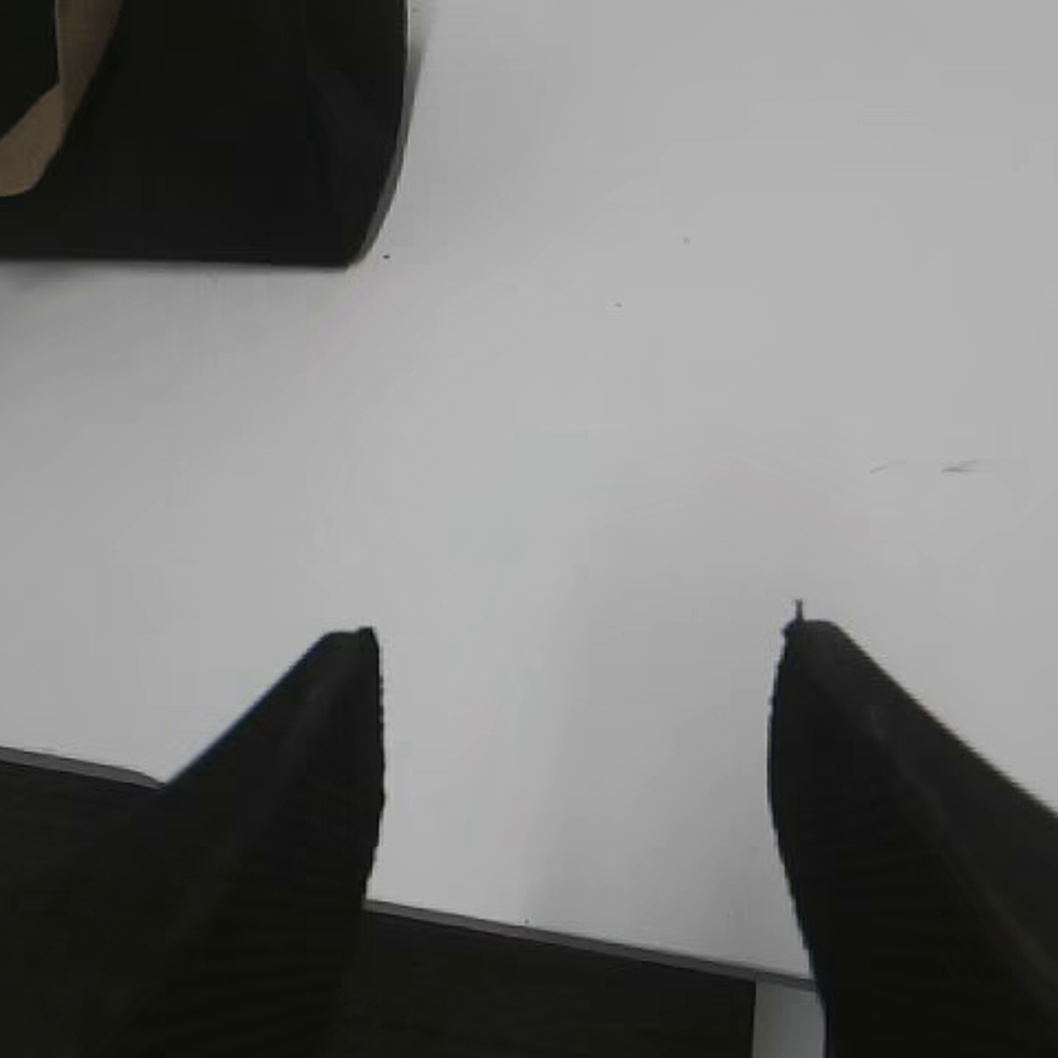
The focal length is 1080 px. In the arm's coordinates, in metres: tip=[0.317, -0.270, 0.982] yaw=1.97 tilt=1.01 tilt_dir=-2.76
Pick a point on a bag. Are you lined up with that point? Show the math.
Bag: at (159, 131)
Spot straight below the gripper: (559, 1002)
Offset right in the image ~ -0.139 m
Offset up in the image ~ 0.272 m
Image right, in the arm's axes = (cos(yaw), sin(yaw)) = (cos(1.97), sin(1.97)) = (-0.389, 0.921)
Image up, in the arm's axes = (-sin(yaw), cos(yaw)) = (-0.921, -0.389)
Move = offset right * image right + offset up * image up = -0.139 * (-0.389, 0.921) + 0.272 * (-0.921, -0.389) = (-0.196, -0.234) m
Target = tip + move = (0.317, -0.270) + (-0.196, -0.234) = (0.121, -0.504) m
Distance to move = sqrt((-0.196)**2 + (-0.234)**2) = 0.305 m
Lined up (within 0.02 m)? 0.305 >= 0.02, so no
